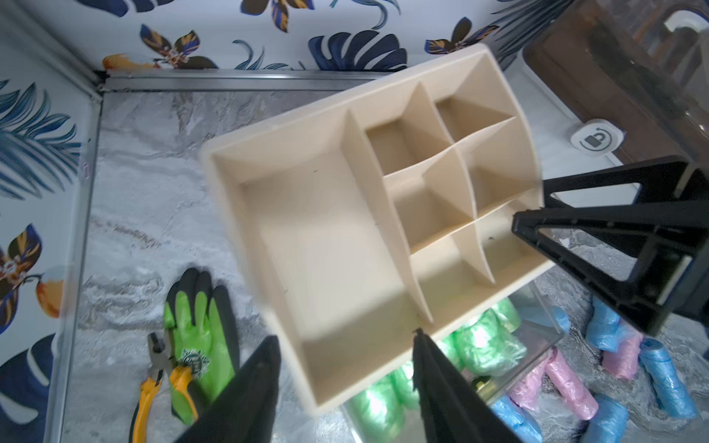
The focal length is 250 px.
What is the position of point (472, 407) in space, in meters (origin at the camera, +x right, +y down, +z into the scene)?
(0.032, 0.047, 0.063)

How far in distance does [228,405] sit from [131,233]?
437 millimetres

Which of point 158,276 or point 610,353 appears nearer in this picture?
point 158,276

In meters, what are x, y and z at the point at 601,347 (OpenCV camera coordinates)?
(0.426, 0.218, 0.417)

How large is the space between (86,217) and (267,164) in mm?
408

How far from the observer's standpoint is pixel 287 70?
49.7 cm

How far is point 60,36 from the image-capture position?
38.2 cm

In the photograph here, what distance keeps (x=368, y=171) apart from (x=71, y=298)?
1.591 ft

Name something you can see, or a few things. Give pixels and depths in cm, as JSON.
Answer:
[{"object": "organiser", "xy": [325, 237], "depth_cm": 18.5}]

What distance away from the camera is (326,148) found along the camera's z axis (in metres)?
0.191

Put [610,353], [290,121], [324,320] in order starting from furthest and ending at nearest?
1. [610,353]
2. [324,320]
3. [290,121]

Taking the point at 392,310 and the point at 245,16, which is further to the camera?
the point at 245,16

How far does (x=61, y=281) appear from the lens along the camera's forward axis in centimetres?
37.5

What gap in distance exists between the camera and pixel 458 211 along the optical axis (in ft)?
0.605

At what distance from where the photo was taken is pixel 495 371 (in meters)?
0.218

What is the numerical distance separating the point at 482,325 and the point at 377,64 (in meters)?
0.481

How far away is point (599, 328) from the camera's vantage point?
42.1 cm

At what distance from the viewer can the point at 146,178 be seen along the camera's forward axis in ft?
1.306
